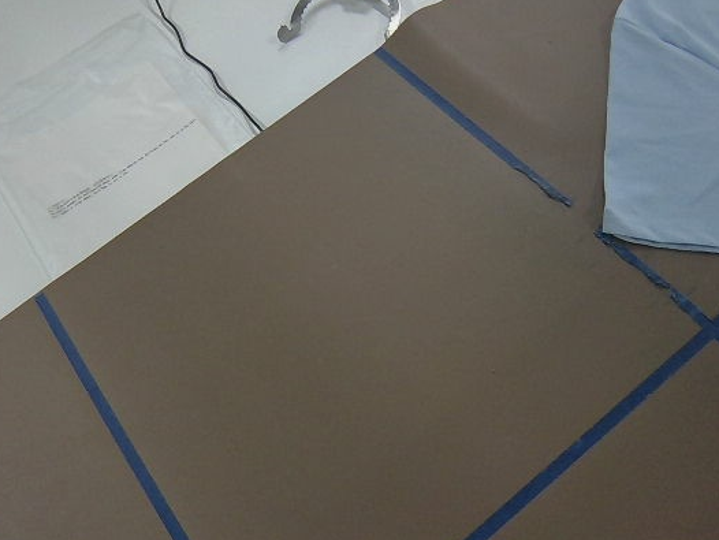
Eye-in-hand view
From where this photo was taken, how far away is point (382, 157) in cm?
=> 59 centimeters
Compute the depth of point (313, 2) in camera coordinates. I need it in cm.
=> 84 centimeters
Could you work out the distance between point (613, 227) and point (274, 78) in cm?
=> 46 centimeters
At what distance from the camera does point (177, 480) appear in cm?
=> 48 centimeters
Point (613, 227) is how far from the camera in cm?
=> 52 centimeters
